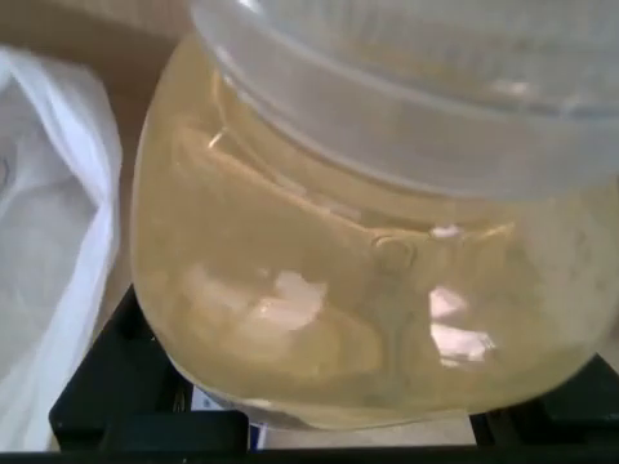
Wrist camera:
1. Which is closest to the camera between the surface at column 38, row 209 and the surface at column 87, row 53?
the surface at column 38, row 209
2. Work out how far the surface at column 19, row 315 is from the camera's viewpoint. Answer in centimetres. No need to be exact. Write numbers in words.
thirty-three centimetres
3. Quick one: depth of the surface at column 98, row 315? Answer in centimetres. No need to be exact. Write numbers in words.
thirty-four centimetres
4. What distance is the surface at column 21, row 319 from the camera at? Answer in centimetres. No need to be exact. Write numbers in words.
thirty-three centimetres
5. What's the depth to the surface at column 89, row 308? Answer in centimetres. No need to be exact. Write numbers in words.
thirty-two centimetres
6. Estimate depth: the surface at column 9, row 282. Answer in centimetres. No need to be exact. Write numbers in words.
thirty-four centimetres
